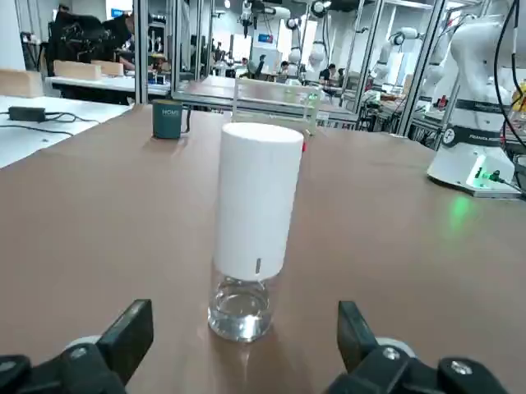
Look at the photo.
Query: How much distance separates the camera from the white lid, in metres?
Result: About 0.234 meters from the camera.
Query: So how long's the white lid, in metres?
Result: It's 0.125 meters long.
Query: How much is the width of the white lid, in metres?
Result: Roughly 0.058 meters.
